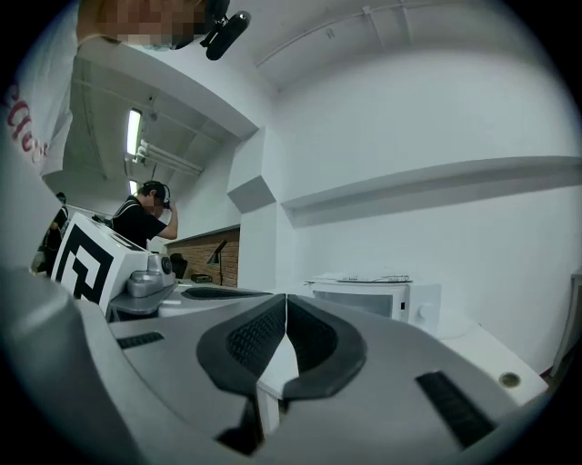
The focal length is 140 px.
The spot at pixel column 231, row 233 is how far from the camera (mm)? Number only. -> 1498
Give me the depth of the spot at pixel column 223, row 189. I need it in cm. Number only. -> 155.3
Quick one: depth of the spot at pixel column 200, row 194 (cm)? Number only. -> 207.3
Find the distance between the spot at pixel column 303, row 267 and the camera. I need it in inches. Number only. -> 35.6
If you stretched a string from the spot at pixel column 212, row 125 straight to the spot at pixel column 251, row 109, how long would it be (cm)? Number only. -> 140.7
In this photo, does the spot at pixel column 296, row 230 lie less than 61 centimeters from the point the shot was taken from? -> No.
